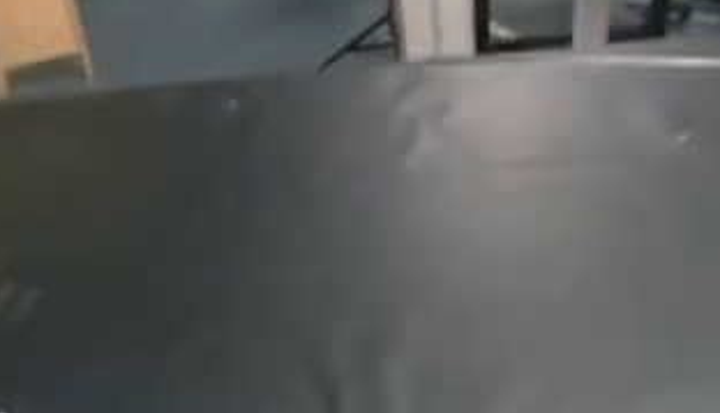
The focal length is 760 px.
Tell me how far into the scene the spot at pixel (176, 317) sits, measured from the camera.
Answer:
Approximately 14.1 inches.
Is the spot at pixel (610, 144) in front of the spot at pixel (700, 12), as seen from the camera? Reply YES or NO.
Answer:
YES.
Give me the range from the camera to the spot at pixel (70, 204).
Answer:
Approximately 18.0 inches.
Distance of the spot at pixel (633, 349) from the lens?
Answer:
Approximately 12.4 inches.
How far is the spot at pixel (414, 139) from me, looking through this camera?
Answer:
Approximately 18.7 inches.
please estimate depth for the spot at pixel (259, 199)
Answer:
Approximately 17.2 inches.
